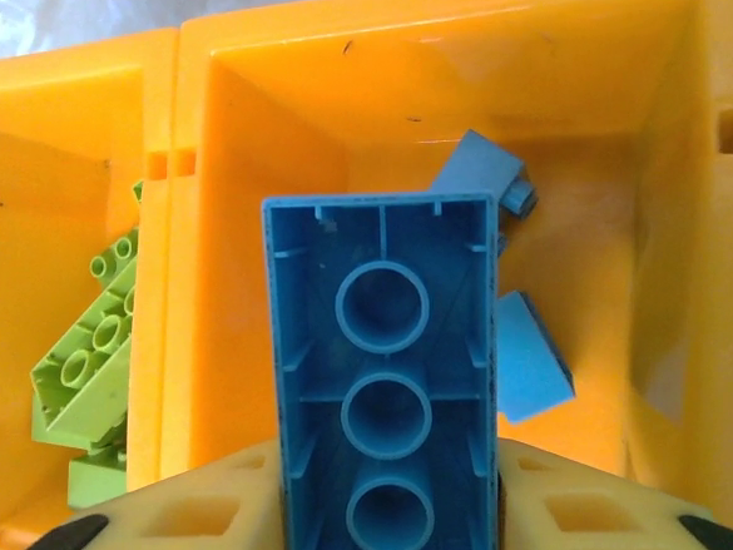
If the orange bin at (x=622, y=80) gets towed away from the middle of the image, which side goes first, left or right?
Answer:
Right
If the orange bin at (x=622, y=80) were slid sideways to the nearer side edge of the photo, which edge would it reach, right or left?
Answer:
Right
